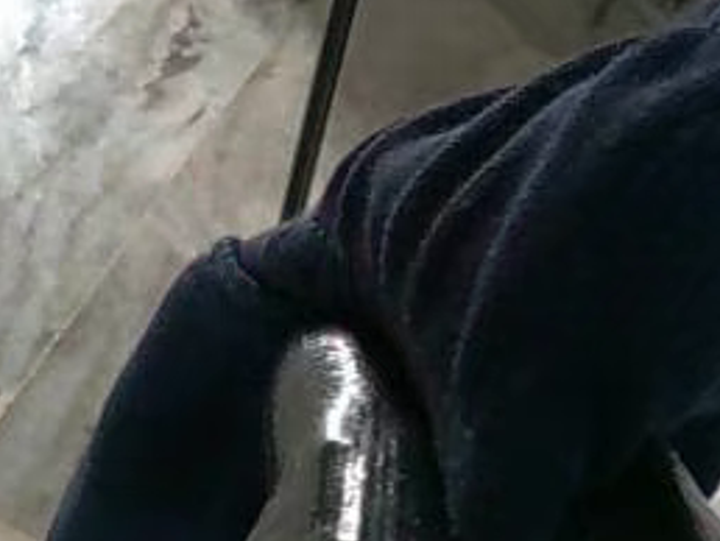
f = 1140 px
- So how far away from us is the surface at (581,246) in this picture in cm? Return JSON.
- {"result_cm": 6.3}
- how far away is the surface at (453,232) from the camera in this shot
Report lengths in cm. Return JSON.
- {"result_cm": 7.3}
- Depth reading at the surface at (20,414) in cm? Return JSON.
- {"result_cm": 82.3}
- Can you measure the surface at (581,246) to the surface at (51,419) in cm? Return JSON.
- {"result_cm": 81.0}
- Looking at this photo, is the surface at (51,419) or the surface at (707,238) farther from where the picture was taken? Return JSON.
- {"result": "surface at (51,419)"}
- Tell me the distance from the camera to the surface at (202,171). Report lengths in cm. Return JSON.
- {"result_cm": 102.3}
